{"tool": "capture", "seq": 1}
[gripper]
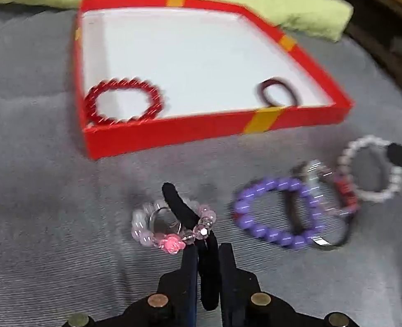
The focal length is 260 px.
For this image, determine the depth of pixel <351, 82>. Approx. 36.7 centimetres
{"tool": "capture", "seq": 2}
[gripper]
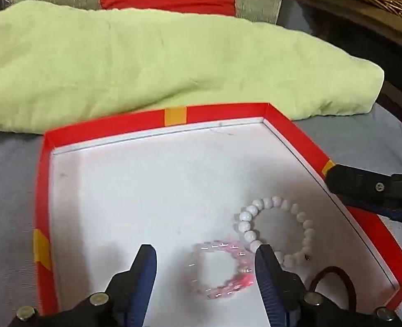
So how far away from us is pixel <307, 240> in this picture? Approx. 18.6 centimetres
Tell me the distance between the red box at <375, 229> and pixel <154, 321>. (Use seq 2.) Approx. 20.2 centimetres
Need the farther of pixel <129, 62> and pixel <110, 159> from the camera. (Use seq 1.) Pixel <129, 62>
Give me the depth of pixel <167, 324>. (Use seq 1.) Approx. 6.3 centimetres
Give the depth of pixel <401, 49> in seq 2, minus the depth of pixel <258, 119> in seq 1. 42.9 centimetres
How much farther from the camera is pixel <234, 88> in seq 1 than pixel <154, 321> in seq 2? 10.2 centimetres
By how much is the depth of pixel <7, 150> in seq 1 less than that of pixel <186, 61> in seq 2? 14.5 centimetres
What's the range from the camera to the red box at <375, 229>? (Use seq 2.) Approx. 18.8 centimetres
